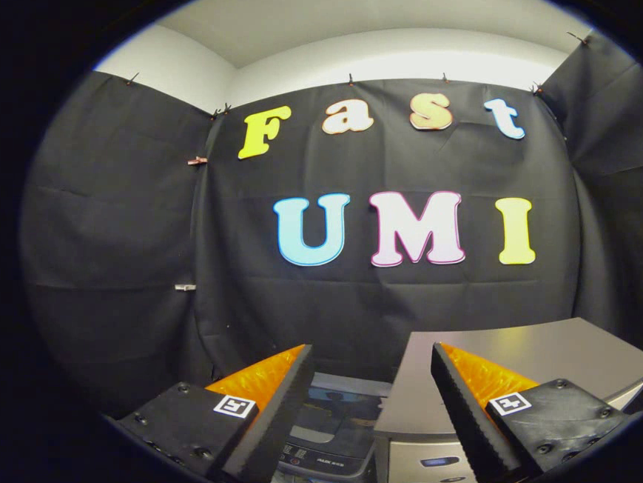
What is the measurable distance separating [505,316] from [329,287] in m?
0.714

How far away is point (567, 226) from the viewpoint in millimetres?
606

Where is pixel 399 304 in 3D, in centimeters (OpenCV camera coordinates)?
(28.3, 26.7, 83.5)

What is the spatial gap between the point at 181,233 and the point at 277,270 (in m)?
0.583

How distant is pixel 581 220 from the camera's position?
0.556 m

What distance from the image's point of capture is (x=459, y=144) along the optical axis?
0.834m

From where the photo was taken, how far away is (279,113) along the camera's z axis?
1147 mm

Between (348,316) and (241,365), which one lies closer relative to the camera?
(348,316)

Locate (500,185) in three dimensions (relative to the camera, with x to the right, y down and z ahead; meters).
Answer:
(0.706, -0.274, 0.761)

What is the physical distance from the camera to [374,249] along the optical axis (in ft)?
2.928

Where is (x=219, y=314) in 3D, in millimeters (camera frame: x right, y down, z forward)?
(-522, 396, 1078)

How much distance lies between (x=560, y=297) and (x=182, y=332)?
1.733m

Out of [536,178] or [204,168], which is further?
[204,168]

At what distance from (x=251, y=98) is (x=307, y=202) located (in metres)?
1.127

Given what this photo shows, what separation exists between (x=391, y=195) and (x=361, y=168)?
18.7cm

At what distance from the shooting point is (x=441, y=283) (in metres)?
0.798

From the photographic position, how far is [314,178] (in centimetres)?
101.1

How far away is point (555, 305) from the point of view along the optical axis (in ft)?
1.974

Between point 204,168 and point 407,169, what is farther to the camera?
point 204,168

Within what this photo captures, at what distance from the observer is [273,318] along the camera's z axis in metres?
0.986

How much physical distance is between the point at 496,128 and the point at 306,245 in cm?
105.8
